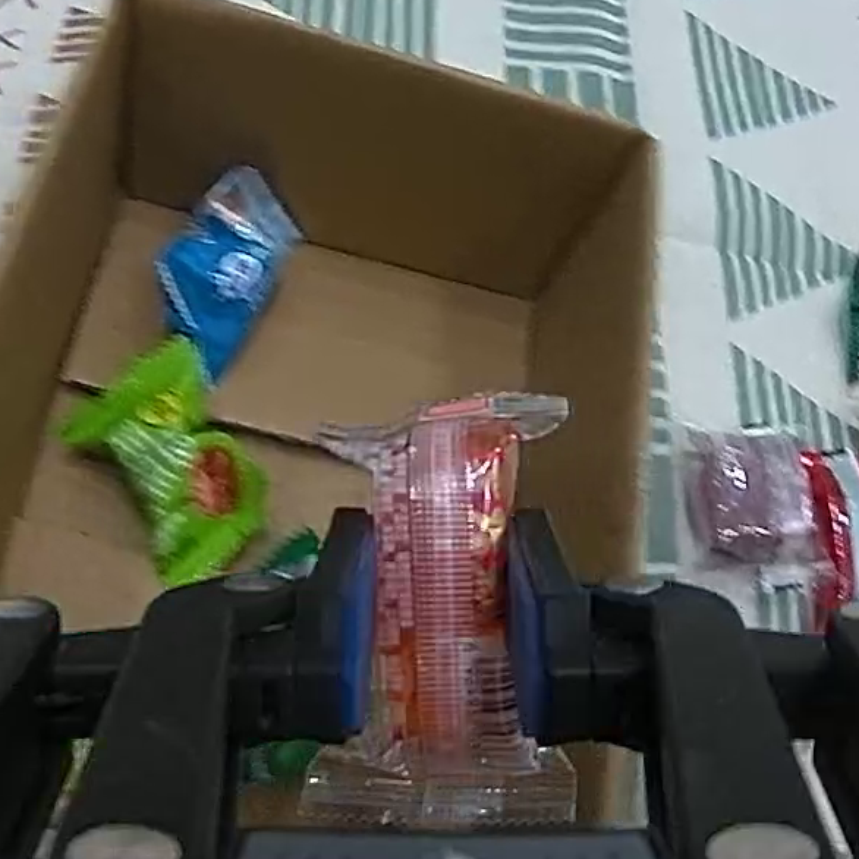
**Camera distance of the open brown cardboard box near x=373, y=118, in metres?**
Depth: 0.306 metres.

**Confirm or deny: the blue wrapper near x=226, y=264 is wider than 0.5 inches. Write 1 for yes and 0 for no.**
1

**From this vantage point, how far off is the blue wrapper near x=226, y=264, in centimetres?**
I'd say 31.1 centimetres.

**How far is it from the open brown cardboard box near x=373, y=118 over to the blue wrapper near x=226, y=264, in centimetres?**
Roughly 6.0 centimetres in a straight line.

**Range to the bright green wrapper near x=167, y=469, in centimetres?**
It's 28.4 centimetres away.

